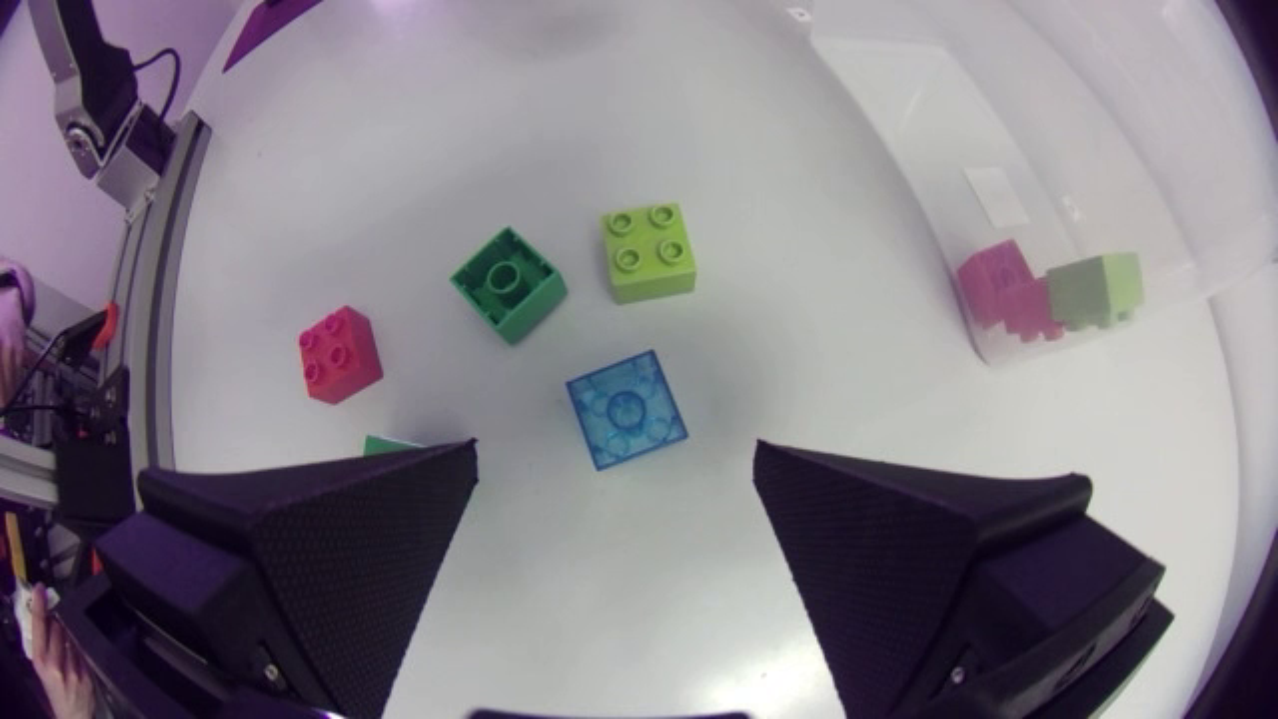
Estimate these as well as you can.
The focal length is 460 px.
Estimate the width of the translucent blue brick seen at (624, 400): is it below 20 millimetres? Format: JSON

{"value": false}

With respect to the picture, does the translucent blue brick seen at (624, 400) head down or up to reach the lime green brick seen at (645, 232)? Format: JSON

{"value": "up"}

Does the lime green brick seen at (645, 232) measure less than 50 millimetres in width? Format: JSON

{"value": true}

